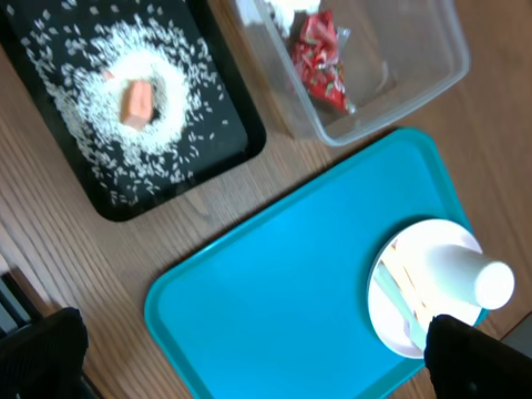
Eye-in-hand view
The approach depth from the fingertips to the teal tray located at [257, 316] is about 25.5 centimetres.
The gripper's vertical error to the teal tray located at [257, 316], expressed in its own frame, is 24.1 centimetres down.
